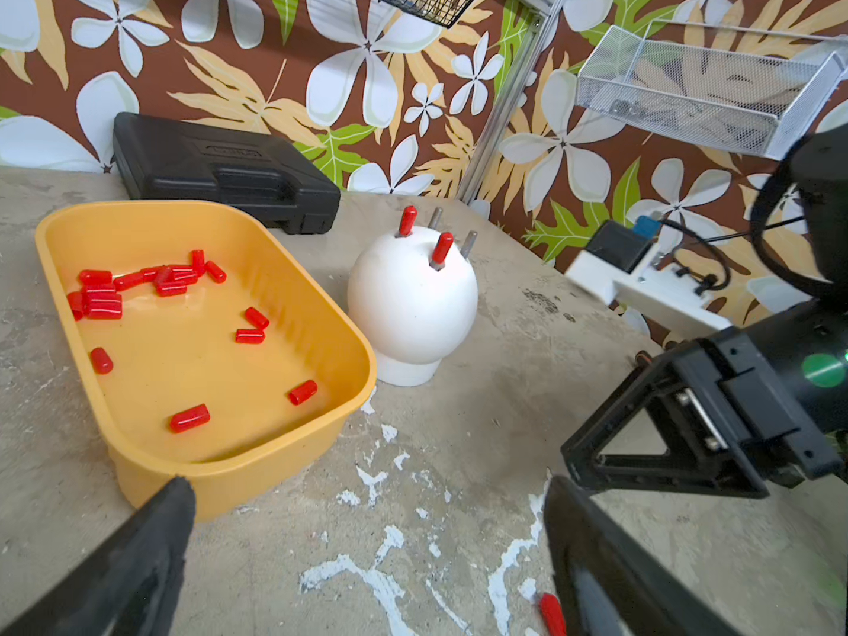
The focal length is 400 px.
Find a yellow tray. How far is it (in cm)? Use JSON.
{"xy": [182, 363], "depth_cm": 29.5}
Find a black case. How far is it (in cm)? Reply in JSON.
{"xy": [177, 159], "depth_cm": 42.9}
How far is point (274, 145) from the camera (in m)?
0.573
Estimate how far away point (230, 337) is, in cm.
33.2
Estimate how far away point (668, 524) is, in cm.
33.5
